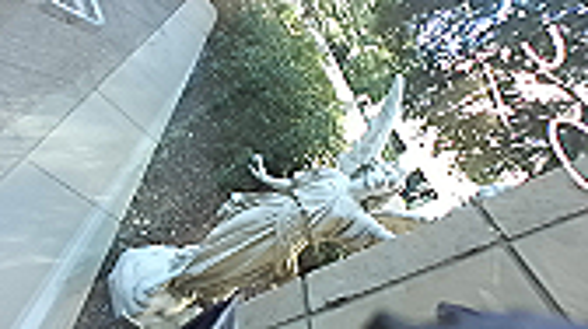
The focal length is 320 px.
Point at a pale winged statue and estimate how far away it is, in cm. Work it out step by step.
Pixel: (166, 278)
Edge pixels: (116, 311), (382, 164)
Size in the image = √((382 − 116)² + (311 − 164)²) = 304 px
Physical size ≈ 119.4 cm
Depth = focal length × physical size ÷ size in the image = 320 × 119.4 ÷ 304 = 125.7 cm
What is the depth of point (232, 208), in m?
1.32
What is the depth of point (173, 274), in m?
1.23
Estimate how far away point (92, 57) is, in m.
1.80
